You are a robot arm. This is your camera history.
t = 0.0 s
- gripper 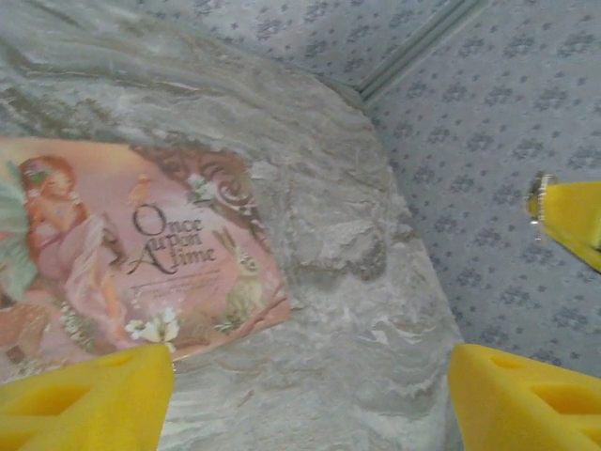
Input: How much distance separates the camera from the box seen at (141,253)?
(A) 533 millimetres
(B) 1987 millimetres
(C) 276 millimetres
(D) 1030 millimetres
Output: (C) 276 millimetres
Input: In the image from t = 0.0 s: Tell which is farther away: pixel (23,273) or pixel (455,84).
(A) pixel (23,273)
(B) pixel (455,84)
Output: (B) pixel (455,84)
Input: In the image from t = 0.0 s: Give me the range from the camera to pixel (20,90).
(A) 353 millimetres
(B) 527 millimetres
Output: (A) 353 millimetres
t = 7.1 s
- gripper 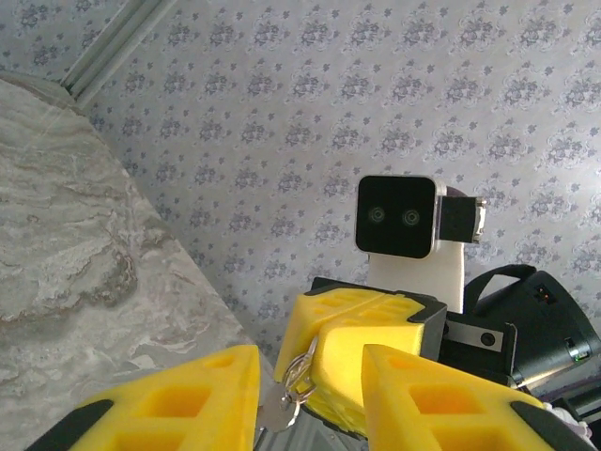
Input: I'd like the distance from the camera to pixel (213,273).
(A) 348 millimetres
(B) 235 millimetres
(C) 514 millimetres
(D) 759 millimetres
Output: (D) 759 millimetres
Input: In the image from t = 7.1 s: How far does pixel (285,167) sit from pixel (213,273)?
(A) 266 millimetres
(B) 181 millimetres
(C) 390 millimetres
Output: (A) 266 millimetres
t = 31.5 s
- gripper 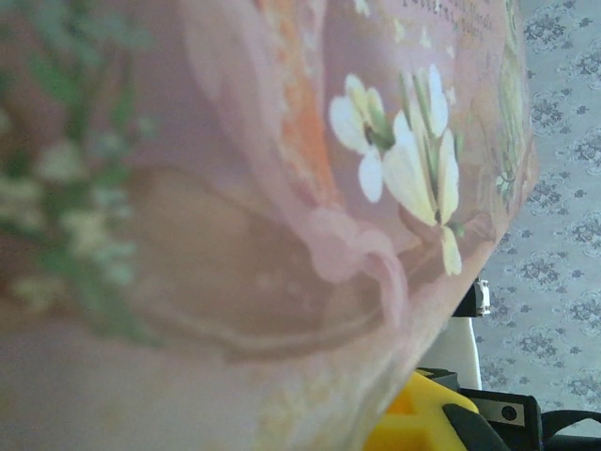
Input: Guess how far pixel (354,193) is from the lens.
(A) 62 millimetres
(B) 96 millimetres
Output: (A) 62 millimetres
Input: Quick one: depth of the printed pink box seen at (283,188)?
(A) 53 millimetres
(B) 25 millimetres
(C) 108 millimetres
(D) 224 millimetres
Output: (A) 53 millimetres
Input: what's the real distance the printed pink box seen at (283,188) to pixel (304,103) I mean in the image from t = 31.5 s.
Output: 14 millimetres
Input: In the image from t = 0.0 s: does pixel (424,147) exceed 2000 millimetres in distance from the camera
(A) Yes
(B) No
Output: (B) No
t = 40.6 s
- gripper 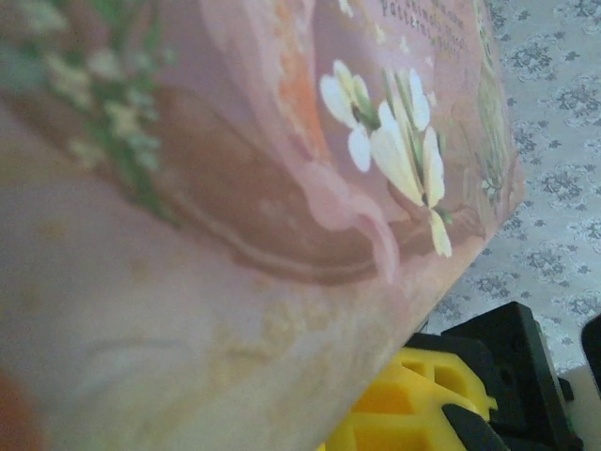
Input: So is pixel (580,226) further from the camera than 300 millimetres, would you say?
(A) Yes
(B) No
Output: (A) Yes
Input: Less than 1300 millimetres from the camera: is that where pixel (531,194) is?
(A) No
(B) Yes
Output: (B) Yes
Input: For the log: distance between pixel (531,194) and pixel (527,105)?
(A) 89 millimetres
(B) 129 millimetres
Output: (B) 129 millimetres
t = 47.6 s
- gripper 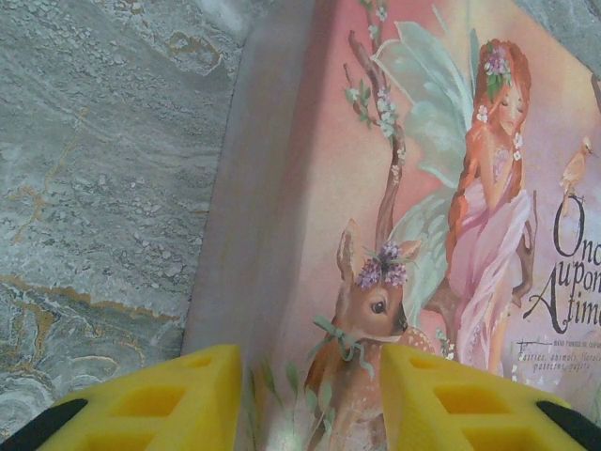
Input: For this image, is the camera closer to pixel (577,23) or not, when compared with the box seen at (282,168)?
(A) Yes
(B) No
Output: (B) No
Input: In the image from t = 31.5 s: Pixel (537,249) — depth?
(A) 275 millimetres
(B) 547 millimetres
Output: (B) 547 millimetres
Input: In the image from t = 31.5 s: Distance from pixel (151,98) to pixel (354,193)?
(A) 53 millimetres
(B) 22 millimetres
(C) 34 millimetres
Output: (C) 34 millimetres
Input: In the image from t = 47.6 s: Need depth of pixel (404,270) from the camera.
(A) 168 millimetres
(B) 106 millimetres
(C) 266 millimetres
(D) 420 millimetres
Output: (B) 106 millimetres
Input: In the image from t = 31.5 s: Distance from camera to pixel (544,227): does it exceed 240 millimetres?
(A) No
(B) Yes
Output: (B) Yes
